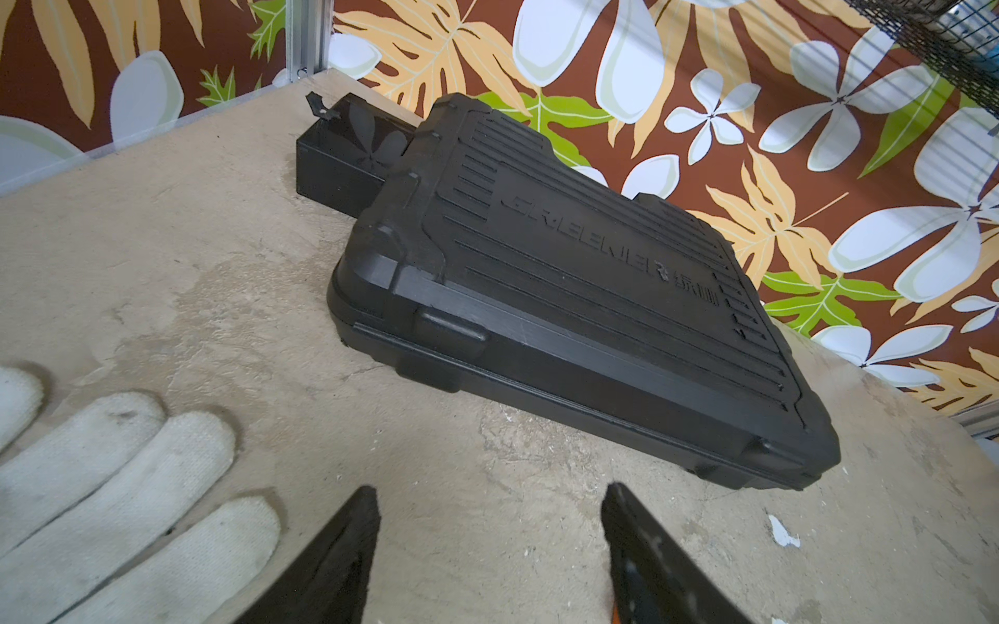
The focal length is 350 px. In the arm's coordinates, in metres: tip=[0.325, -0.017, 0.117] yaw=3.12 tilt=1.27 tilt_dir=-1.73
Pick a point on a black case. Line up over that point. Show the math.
Black case: at (532, 291)
Going straight down, the gripper lands at: (403, 577)
Gap right in the picture ≈ 0.036 m
Gap up in the picture ≈ 0.122 m
Picture right, in the arm's axes = (cos(yaw), sin(yaw)) = (cos(3.12), sin(3.12)) = (-1.000, 0.022)
Picture up, in the arm's axes = (-sin(yaw), cos(yaw)) = (-0.022, -1.000)
Move = gap right × picture right + gap up × picture up = 0.036 × (-1.000, 0.022) + 0.122 × (-0.022, -1.000) = (-0.039, -0.121) m
Target = tip + move = (0.325, -0.017) + (-0.039, -0.121) = (0.286, -0.138) m
Distance to move = √((-0.039)² + (-0.121)²) = 0.127 m
Lined up already (within 0.02 m)? 0.127 ≥ 0.02, so no
